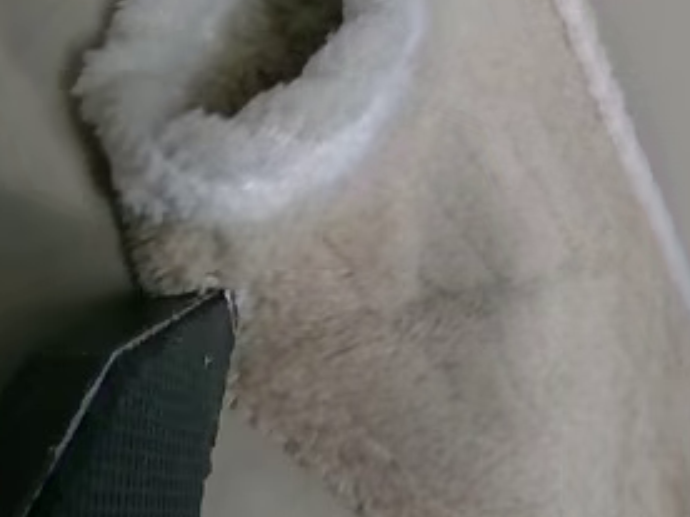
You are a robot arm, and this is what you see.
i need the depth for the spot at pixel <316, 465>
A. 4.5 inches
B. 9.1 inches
A
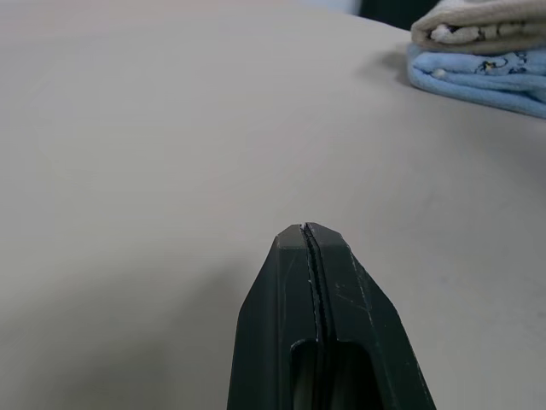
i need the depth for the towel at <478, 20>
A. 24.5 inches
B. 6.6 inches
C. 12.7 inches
C
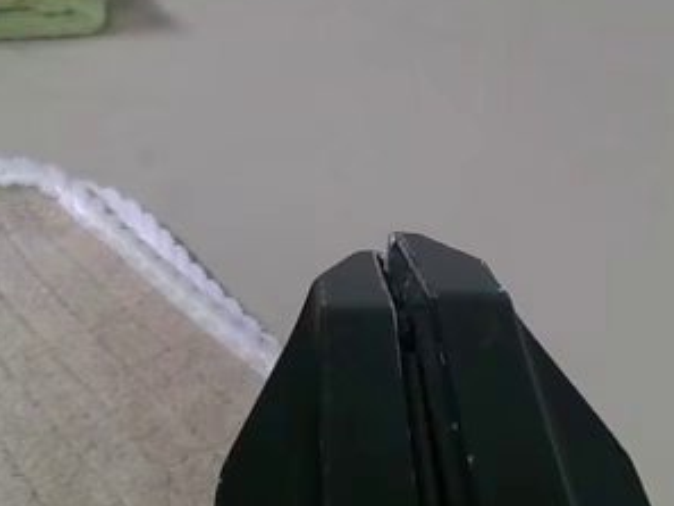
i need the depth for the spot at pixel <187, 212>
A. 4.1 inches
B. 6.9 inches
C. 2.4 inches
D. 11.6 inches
D
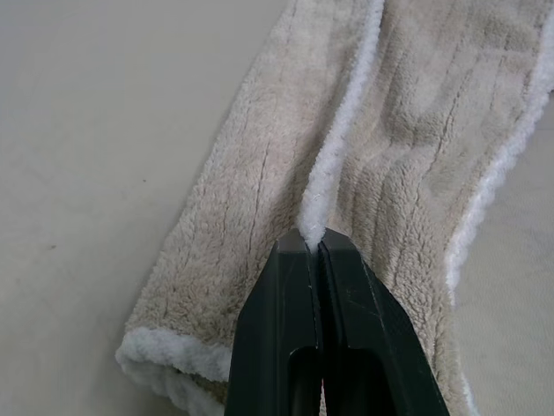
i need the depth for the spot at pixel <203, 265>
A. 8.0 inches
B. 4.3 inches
B
